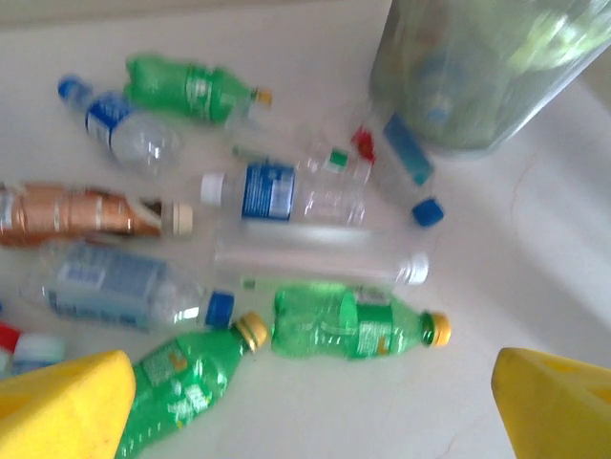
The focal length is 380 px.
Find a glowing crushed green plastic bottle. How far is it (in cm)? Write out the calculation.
Position in the image: (198, 91)
Endpoints: (191, 117), (202, 65)
Apparent span = √((202 − 191)² + (117 − 65)²) = 53 px
Actual span ≈ 5.6 cm
Distance from the camera = focal length × actual span / apparent span = 380 × 5.6 / 53 = 40.2 cm
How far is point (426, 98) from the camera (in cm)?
42.4
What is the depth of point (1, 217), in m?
0.299
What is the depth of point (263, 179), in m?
0.353
